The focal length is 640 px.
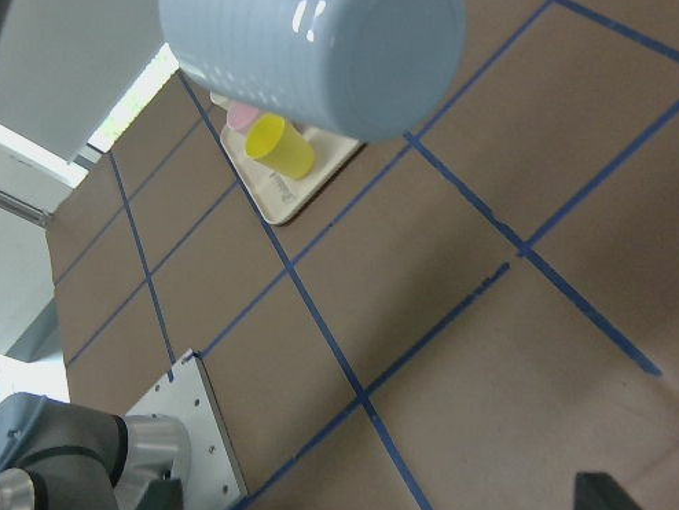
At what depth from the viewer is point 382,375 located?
0.71 meters

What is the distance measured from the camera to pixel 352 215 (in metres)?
0.84

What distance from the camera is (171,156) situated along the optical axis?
4.029ft

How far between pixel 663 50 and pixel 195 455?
2.358 ft

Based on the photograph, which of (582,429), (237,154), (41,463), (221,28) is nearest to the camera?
(221,28)

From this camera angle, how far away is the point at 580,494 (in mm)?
142

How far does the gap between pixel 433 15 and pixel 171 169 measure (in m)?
1.02

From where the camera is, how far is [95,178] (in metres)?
1.40

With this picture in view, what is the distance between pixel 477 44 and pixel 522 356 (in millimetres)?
425

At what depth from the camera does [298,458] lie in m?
0.73

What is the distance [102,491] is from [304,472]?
0.709ft

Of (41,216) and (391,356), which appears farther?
(41,216)

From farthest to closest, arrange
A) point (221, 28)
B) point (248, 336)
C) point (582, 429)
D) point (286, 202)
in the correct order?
point (286, 202)
point (248, 336)
point (582, 429)
point (221, 28)

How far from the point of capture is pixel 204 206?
1.08 metres

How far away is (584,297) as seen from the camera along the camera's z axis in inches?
23.68

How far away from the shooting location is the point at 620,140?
2.114 feet

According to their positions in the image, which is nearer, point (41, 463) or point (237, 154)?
point (41, 463)

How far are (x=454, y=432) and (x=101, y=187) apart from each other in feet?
3.35

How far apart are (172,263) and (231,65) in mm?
849

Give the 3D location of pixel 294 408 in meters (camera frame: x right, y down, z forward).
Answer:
(-0.054, 0.186, 0.769)

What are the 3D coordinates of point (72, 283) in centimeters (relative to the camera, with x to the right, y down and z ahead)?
(-53.4, 5.8, 126.6)

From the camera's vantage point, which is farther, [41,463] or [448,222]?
[448,222]

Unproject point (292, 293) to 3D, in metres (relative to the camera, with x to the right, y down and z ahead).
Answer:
(-0.064, 0.052, 0.855)
